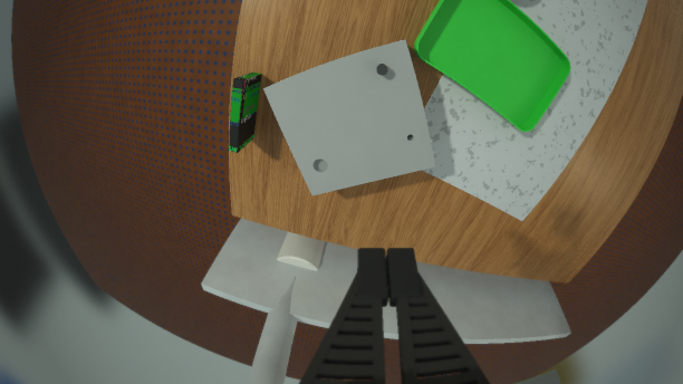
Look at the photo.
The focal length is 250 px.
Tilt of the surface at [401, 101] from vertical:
90°
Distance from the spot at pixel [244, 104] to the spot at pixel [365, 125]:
13.7 centimetres
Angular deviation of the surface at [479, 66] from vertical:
90°
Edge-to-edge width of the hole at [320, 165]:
1.7 centimetres
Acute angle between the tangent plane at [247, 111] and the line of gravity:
0°
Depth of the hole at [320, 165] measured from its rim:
0.6 centimetres
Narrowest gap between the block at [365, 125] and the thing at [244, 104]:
2.3 centimetres
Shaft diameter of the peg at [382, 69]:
1.1 centimetres
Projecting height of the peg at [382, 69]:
0.8 centimetres
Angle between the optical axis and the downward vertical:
34°
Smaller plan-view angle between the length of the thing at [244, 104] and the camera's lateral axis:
76°
